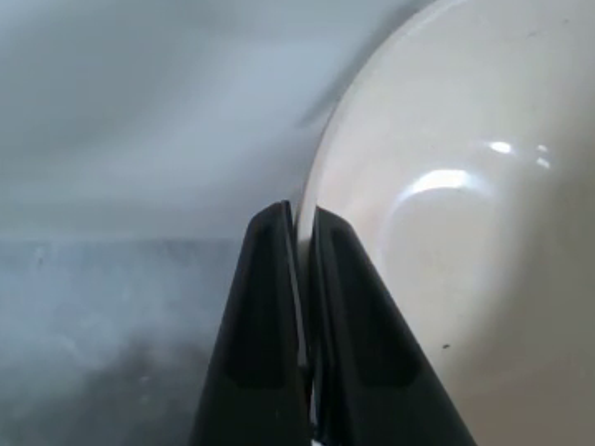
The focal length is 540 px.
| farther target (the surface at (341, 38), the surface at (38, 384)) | surface at (38, 384) |
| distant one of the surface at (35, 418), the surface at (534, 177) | surface at (35, 418) |
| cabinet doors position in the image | No cabinet doors visible. |
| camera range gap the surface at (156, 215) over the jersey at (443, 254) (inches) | Can't see any jersey. |
